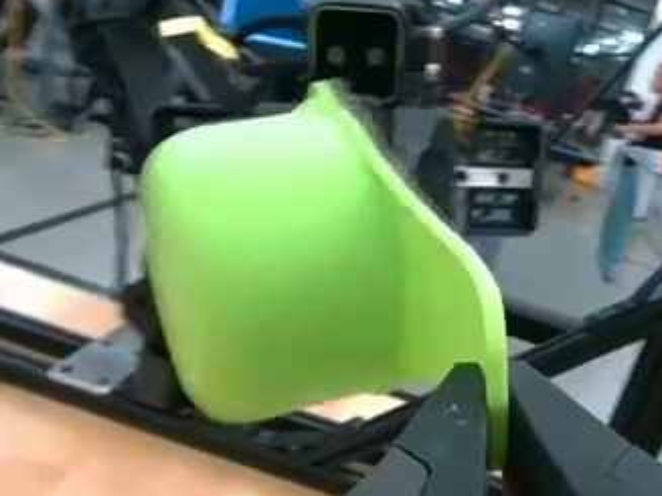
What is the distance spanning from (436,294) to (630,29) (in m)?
4.934

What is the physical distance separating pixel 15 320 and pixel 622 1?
470.7cm

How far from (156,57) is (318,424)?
1.097ft

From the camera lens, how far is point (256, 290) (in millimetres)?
129

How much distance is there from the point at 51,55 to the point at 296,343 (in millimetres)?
4900

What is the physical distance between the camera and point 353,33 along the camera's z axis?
31.6 centimetres

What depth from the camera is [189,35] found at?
50.9 cm

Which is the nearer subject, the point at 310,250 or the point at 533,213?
the point at 310,250

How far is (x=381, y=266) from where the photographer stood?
0.129 meters

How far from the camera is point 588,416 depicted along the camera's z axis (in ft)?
0.255

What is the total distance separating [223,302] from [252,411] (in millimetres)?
25

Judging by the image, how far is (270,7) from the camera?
3.023 feet

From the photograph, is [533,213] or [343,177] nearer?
[343,177]

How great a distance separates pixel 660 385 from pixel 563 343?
0.235ft

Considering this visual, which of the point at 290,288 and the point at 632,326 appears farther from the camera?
the point at 632,326

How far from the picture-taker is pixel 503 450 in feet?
0.285

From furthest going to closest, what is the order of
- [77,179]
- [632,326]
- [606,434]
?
1. [77,179]
2. [632,326]
3. [606,434]

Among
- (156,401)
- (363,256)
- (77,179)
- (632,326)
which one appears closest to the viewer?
(363,256)

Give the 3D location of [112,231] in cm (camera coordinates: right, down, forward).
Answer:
(-99.5, -6.8, 321.9)

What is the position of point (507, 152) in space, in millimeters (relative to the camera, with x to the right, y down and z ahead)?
(86, -46, 313)

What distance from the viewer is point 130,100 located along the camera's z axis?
1.850ft

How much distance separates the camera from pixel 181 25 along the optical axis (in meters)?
0.520

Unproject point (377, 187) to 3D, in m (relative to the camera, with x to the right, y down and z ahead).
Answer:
(0.010, -0.012, 0.131)
